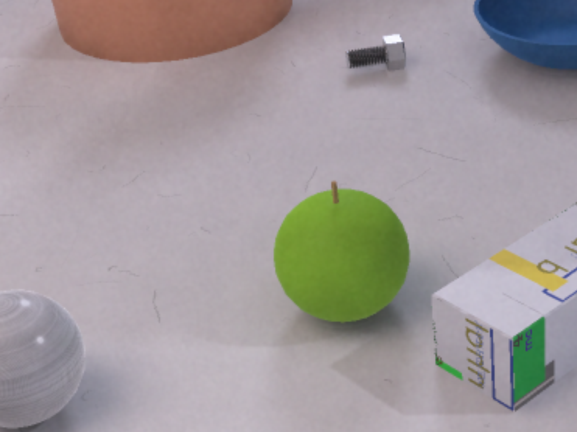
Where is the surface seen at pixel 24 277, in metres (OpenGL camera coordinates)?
(-0.131, -0.030, -0.636)

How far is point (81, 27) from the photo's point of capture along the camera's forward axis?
33.09 inches

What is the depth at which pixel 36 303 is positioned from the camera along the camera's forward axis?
522mm

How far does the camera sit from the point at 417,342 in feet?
1.83

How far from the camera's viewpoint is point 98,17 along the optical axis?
82.5 cm

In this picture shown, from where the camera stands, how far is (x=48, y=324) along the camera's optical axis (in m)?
0.52

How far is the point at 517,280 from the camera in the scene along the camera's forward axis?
1.713ft

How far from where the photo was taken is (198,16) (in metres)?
0.82

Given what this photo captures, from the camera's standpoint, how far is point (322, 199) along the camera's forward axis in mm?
560

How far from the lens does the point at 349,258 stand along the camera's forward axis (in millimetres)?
540
